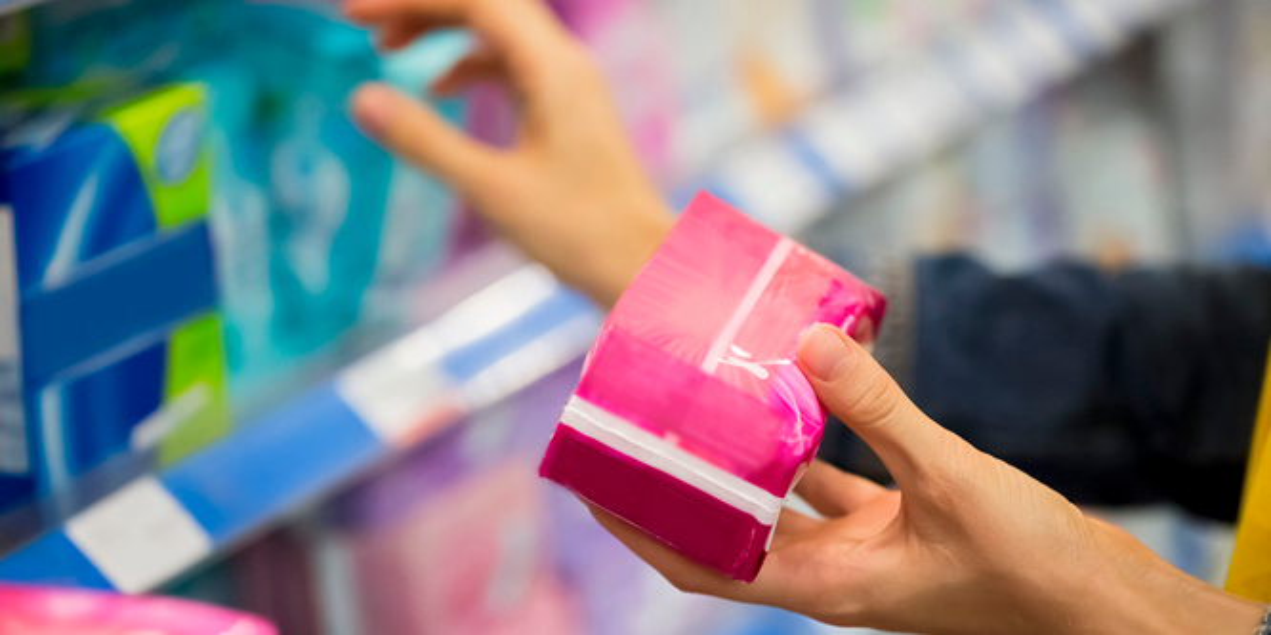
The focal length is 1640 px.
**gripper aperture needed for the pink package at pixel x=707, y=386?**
Around 9.6 centimetres across.

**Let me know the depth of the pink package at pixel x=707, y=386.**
Estimated at 64.8 centimetres.

